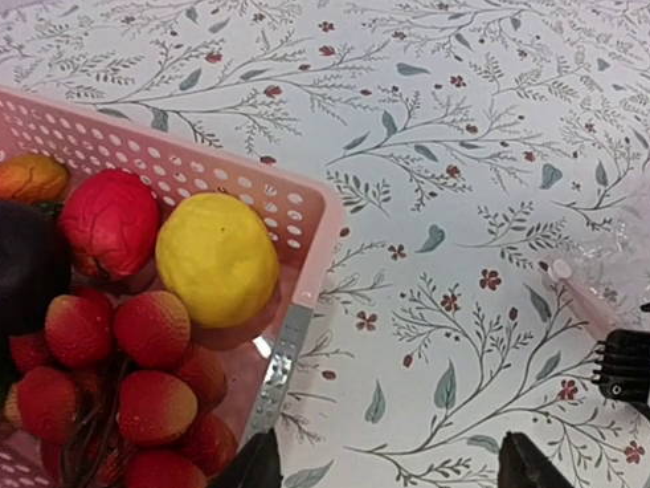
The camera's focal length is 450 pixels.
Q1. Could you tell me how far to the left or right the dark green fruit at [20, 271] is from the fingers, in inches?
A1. left 6.9 in

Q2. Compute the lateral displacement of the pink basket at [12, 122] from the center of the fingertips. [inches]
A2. left 10.9 in

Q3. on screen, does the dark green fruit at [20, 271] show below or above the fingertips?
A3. above

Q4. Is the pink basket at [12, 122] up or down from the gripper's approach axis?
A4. up

